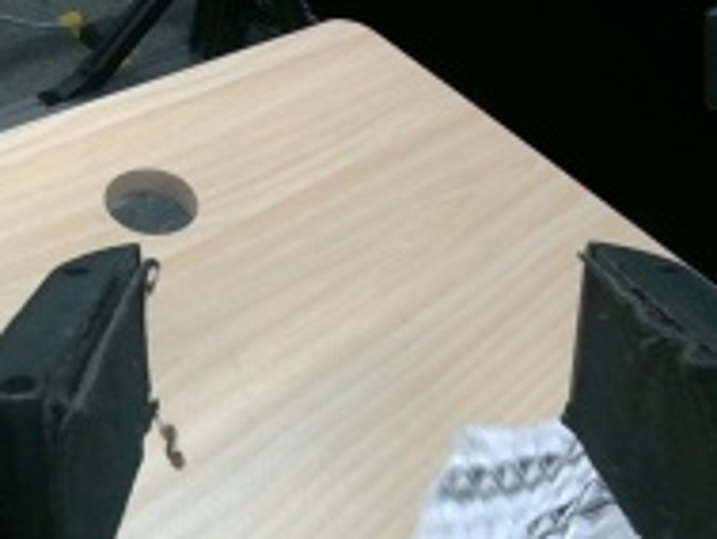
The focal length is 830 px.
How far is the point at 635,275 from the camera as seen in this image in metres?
0.097

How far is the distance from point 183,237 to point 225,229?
0.023m

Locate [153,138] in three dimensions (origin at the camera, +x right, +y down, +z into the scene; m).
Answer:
(-0.117, -0.075, 0.460)

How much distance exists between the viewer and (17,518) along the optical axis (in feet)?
0.232

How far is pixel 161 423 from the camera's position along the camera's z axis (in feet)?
1.130

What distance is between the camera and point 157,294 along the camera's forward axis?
0.389m

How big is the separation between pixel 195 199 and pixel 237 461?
0.511 ft

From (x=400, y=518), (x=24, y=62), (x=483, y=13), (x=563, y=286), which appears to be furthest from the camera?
(x=24, y=62)

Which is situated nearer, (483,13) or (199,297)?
(199,297)

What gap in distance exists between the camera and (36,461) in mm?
69

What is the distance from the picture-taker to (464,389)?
40.6 cm

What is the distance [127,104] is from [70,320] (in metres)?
0.420

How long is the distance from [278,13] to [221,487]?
4.097 ft

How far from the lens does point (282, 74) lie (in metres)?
0.535

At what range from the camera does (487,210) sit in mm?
501

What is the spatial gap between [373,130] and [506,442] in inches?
8.70

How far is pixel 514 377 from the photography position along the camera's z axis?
42.0 centimetres

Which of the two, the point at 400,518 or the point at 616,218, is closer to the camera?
the point at 400,518

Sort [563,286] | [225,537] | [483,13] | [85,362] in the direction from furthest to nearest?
[483,13]
[563,286]
[225,537]
[85,362]

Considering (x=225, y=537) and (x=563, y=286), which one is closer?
(x=225, y=537)

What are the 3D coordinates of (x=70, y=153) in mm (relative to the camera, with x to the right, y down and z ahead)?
(-157, -63, 434)

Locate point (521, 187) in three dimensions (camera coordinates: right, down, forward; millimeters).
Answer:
(101, -52, 526)

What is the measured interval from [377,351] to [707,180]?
759 millimetres
